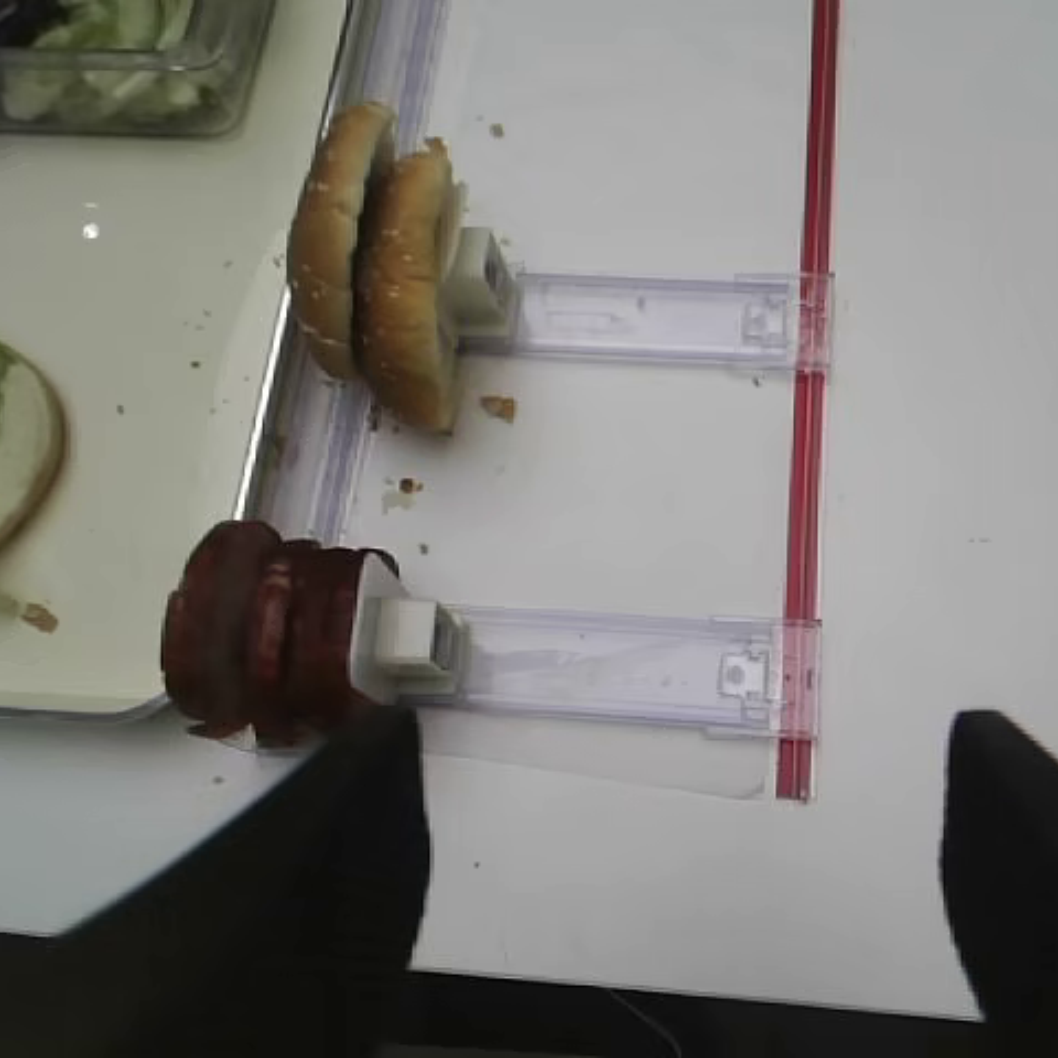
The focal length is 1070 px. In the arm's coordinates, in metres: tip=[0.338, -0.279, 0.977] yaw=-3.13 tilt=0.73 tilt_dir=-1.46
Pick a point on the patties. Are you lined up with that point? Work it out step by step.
Patties: pixel (263, 629)
Where the gripper would land if it went straight down: (741, 853)
Offset right in the image ≈ -0.129 m
Offset up in the image ≈ 0.058 m
Image right, in the arm's axes = (cos(yaw), sin(yaw)) = (cos(-3.13), sin(-3.13)) = (-1.000, -0.012)
Image up, in the arm's axes = (-sin(yaw), cos(yaw)) = (0.012, -1.000)
Move = offset right × image right + offset up × image up = -0.129 × (-1.000, -0.012) + 0.058 × (0.012, -1.000) = (0.130, -0.056) m
Goal = tip + move = (0.338, -0.279) + (0.130, -0.056) = (0.468, -0.335) m
Distance to move = √(0.130² + (-0.056)²) = 0.142 m
Lined up (within 0.02 m)? 0.142 ≥ 0.02, so no
